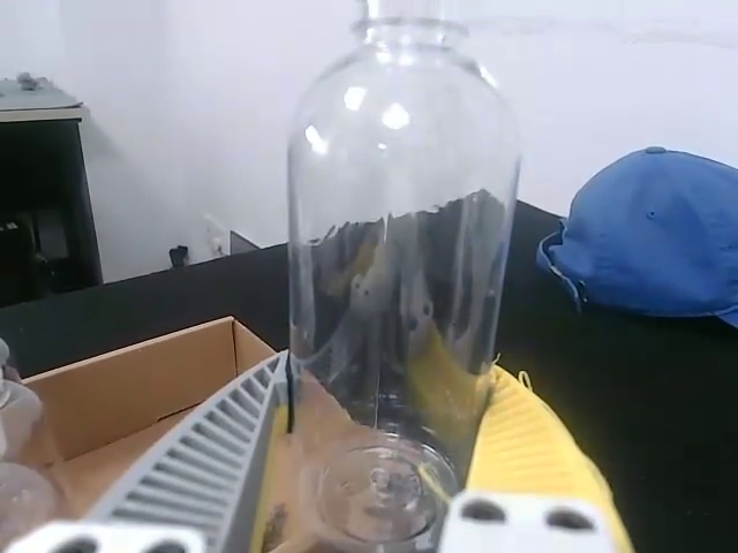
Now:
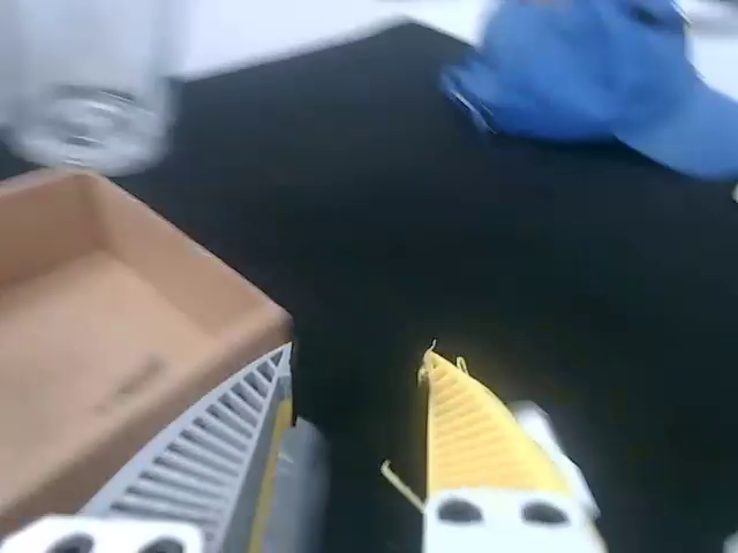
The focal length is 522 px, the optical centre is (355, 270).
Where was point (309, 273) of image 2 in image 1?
hidden
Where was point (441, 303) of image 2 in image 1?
hidden
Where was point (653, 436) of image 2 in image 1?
out of view
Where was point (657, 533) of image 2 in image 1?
out of view
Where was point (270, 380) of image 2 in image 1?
on the gripper
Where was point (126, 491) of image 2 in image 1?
on the gripper
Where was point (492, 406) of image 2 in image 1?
on the gripper
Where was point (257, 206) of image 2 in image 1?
hidden
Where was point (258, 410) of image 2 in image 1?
on the gripper
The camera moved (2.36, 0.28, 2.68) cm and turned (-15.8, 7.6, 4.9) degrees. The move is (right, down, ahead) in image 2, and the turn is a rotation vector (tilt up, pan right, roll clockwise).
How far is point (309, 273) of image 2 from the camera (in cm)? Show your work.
Same point in image 1: hidden, so can't triangulate
Depth by eye ≈ 30.2 cm
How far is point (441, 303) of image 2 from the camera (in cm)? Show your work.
Same point in image 1: hidden, so can't triangulate
Depth by eye ≈ 28.9 cm
